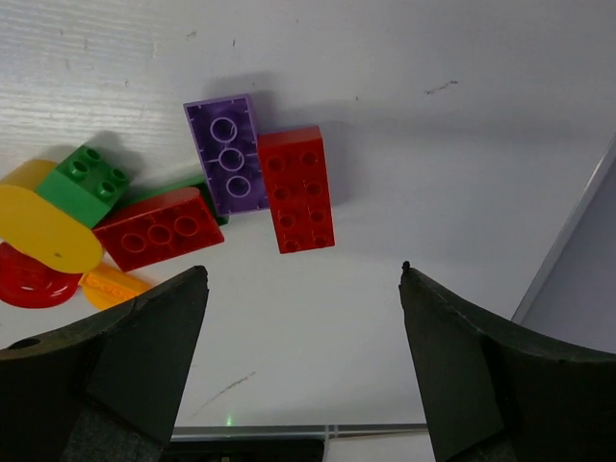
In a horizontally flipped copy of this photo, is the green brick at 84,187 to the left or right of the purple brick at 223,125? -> right
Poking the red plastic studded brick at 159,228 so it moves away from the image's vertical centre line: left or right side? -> right
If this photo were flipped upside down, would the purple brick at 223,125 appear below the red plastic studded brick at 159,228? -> yes
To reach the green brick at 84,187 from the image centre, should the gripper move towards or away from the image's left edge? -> towards
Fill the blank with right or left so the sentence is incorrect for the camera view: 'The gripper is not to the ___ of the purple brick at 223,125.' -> right
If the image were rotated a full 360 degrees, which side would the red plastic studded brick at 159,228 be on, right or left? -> left
